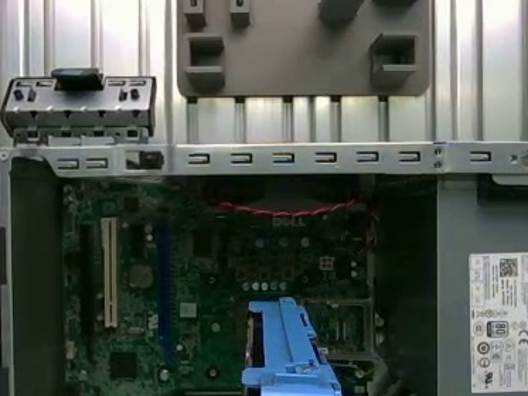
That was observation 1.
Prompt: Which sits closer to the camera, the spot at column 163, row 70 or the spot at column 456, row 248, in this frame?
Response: The spot at column 456, row 248

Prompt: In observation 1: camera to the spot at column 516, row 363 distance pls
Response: 0.310 m

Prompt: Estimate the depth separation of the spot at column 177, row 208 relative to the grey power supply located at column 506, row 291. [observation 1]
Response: 0.135 m

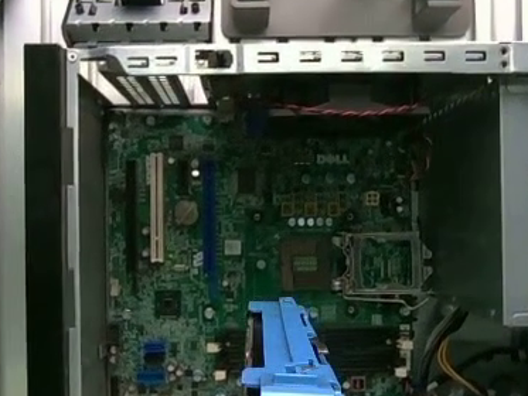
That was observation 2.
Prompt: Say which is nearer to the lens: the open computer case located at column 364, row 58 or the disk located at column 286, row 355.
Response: The disk

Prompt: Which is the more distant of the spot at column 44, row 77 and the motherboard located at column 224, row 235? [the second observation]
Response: The motherboard located at column 224, row 235

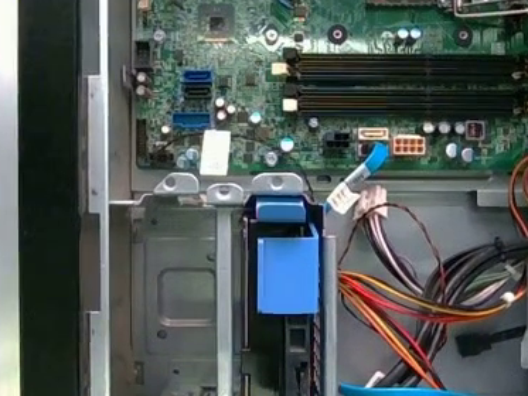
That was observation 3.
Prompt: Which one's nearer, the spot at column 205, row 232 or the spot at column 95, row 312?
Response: The spot at column 95, row 312

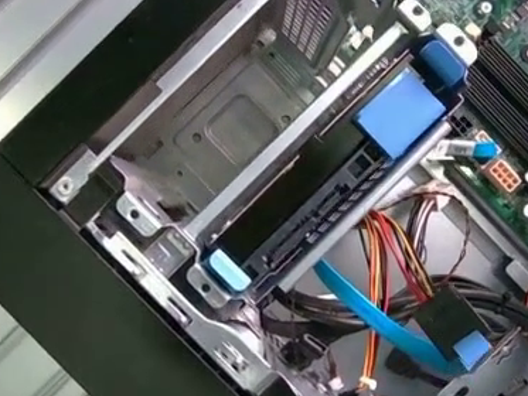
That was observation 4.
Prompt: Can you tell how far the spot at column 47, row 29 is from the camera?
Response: 0.355 m

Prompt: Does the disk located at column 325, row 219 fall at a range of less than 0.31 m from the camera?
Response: Yes

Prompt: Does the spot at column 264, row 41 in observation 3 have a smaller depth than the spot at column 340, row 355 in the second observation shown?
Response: Yes

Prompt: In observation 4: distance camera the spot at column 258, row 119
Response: 0.356 m

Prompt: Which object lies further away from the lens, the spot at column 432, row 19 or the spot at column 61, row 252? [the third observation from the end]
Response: The spot at column 432, row 19

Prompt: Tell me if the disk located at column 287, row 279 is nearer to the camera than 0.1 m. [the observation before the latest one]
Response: No

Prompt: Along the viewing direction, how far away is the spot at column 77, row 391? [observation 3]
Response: 0.172 m

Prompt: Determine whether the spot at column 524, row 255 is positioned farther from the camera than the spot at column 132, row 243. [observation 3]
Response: No

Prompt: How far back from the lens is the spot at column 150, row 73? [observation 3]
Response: 0.326 m

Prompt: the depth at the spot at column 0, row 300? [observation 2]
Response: 0.456 m

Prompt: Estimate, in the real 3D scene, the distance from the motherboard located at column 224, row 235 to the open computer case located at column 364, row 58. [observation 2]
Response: 0.200 m

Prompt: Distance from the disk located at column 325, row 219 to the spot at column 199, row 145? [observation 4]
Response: 0.163 m

